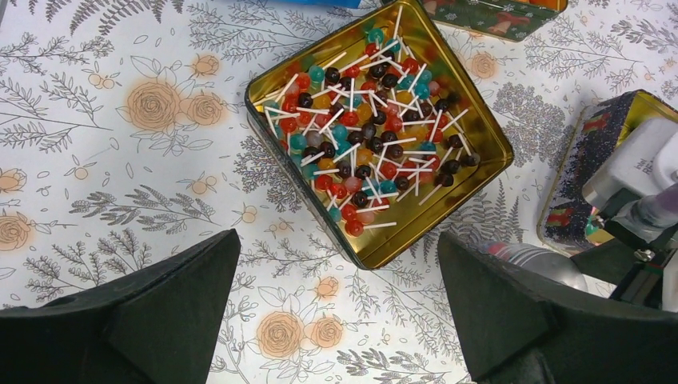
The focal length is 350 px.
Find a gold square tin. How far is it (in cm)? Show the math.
Location: (370, 250)
Edge pixels: (297, 187), (464, 70)
Apparent span = √((464 - 297)² + (187 - 70)²) = 204 px
True span ≈ 17.4 cm
Depth = focal length × true span / apparent span = 350 × 17.4 / 204 = 29.9 cm
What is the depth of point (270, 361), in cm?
29.1
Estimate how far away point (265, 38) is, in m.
0.310
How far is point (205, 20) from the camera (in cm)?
29.9
